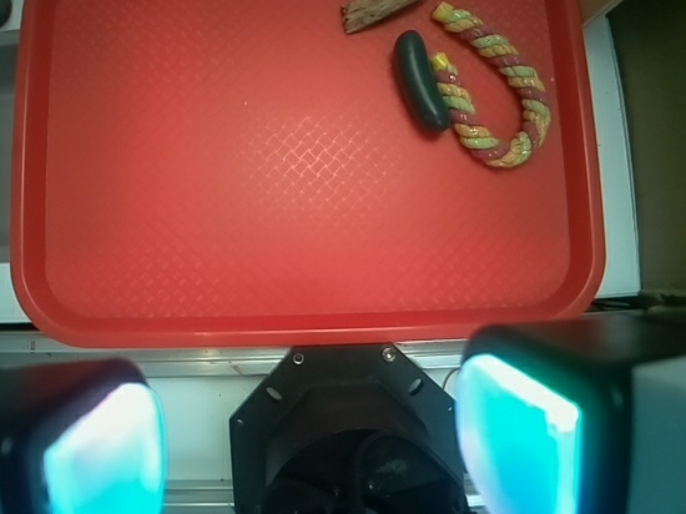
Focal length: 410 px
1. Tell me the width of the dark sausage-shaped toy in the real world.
about 2.3 cm
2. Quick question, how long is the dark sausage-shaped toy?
about 7.2 cm
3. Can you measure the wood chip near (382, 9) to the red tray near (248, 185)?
about 15.8 cm
